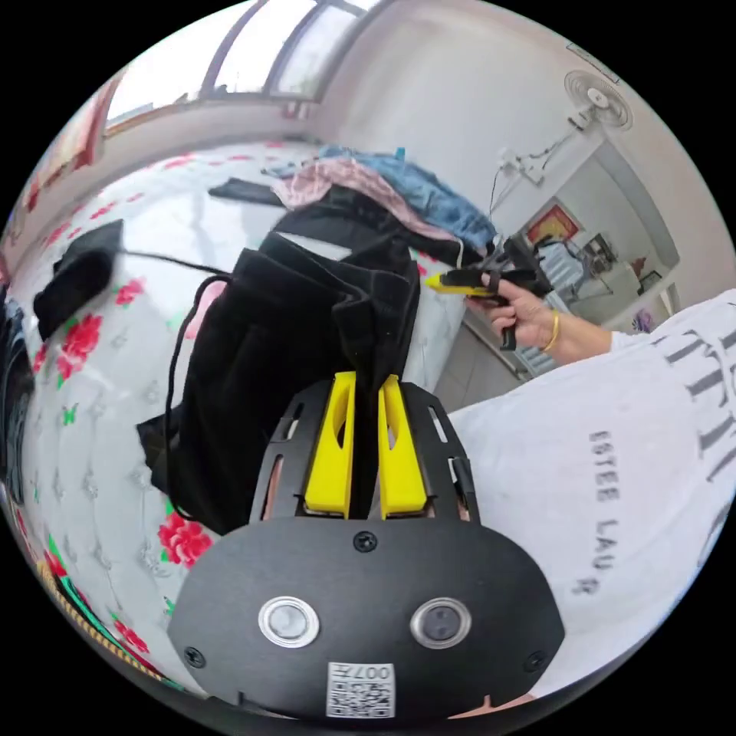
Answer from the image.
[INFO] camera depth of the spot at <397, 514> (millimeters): 61
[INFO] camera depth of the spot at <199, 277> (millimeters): 348
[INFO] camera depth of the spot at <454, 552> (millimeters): 42
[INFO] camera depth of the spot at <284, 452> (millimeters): 73
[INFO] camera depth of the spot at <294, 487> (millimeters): 63
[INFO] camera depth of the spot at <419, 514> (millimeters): 61
